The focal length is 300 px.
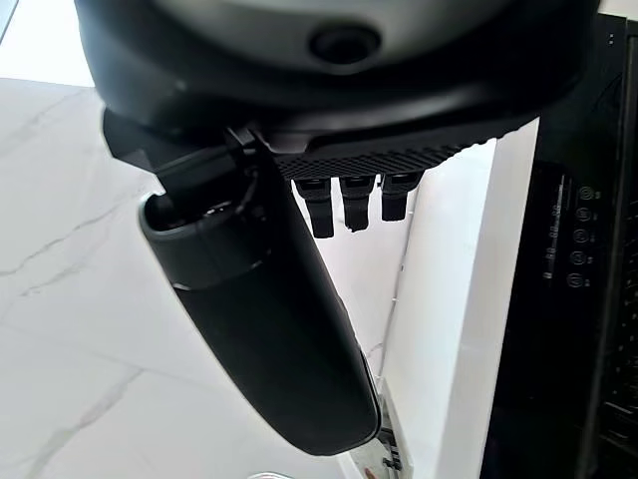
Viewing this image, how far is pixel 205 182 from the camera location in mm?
58

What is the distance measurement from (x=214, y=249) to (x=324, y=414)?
0.05 m

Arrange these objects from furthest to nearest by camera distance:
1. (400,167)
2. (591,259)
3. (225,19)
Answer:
(591,259) > (400,167) > (225,19)

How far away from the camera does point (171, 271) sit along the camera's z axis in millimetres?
59

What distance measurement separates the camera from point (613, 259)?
33.3 cm

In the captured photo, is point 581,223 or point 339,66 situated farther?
point 581,223

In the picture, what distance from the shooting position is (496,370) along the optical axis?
301 mm

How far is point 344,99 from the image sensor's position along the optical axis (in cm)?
4.9

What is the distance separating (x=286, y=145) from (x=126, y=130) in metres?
0.03

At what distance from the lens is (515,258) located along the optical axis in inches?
12.45

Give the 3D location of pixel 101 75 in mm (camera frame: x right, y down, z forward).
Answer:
(-34, -27, 46)

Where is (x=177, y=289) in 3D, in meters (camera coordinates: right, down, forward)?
(-0.029, 0.008, 0.062)

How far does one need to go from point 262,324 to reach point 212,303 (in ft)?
0.04

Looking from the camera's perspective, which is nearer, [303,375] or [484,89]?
[484,89]

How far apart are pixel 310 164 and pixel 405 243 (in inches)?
29.78

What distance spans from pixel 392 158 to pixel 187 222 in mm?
50

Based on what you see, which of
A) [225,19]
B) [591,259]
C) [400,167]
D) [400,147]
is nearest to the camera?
[225,19]

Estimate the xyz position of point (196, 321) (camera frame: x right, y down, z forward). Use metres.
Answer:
(-0.027, 0.016, 0.066)

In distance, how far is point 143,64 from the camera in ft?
0.14

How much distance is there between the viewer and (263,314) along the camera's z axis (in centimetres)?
6.3

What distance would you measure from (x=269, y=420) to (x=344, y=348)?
0.03 m

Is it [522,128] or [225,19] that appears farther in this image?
[522,128]

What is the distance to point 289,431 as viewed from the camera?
8.2 centimetres
